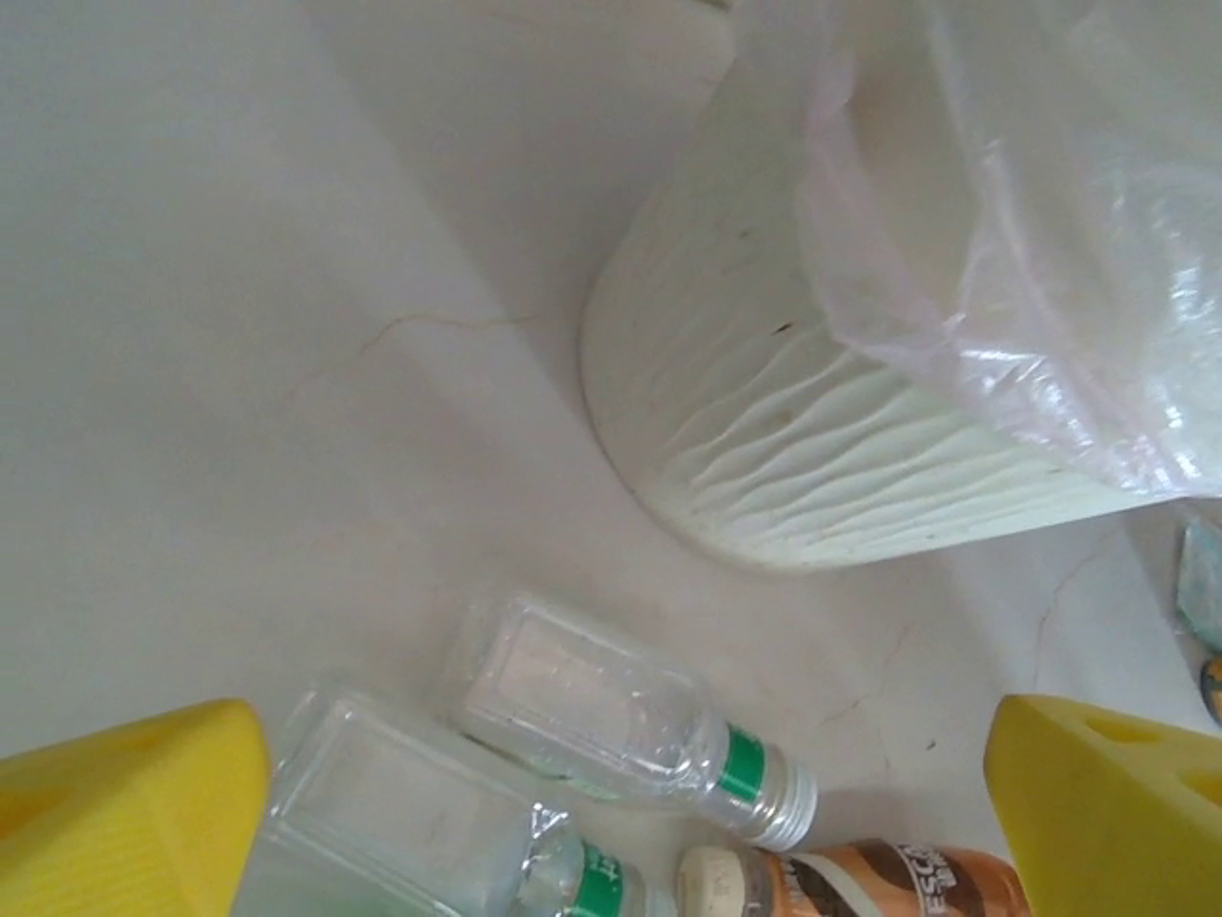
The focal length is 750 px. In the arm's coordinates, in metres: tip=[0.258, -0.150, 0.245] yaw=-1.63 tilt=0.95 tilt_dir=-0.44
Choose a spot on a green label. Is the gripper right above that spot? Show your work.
Green label: at (739, 778)
Where the gripper would land: (376, 764)
Error right in the image ~ 0.144 m
Error up in the image ~ -0.005 m
Image right, in the arm's axes = (cos(yaw), sin(yaw)) = (cos(-1.63), sin(-1.63)) = (-0.059, -0.998)
Image up, in the arm's axes = (-sin(yaw), cos(yaw)) = (0.998, -0.059)
Move = error right * image right + error up * image up = 0.144 * (-0.059, -0.998) + (-0.005) * (0.998, -0.059) = (-0.013, -0.143) m
Target = tip + move = (0.258, -0.150) + (-0.013, -0.143) = (0.245, -0.293) m
Length of the move = sqrt((-0.013)**2 + (-0.143)**2) = 0.144 m
Lined up (within 0.02 m)? 0.144 >= 0.02, so no
